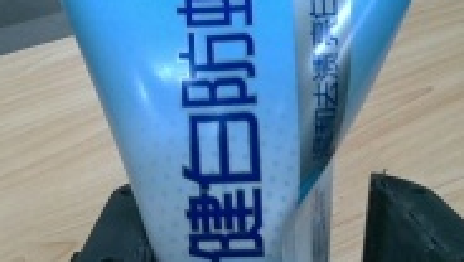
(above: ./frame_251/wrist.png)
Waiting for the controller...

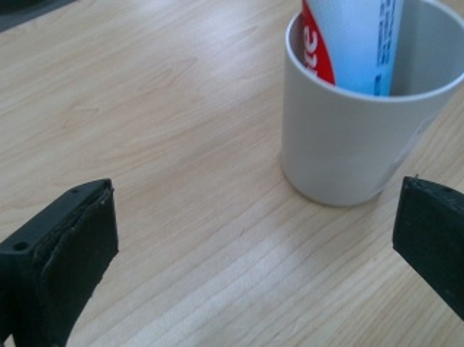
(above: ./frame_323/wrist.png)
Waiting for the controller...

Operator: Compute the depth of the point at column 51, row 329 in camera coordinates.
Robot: 2.5 in
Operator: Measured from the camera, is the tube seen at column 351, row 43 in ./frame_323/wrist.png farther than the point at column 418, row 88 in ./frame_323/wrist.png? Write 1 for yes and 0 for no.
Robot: 0
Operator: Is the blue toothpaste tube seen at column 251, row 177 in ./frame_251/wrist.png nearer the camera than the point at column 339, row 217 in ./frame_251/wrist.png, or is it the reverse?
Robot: The blue toothpaste tube seen at column 251, row 177 in ./frame_251/wrist.png
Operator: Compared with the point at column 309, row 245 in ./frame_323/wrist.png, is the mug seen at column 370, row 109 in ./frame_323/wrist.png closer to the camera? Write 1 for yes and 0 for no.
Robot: 1
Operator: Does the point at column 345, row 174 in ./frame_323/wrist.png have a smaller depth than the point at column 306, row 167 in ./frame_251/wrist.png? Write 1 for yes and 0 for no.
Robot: 0
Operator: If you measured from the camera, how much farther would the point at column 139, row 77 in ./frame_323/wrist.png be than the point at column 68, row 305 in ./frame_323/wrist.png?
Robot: 8.4 in
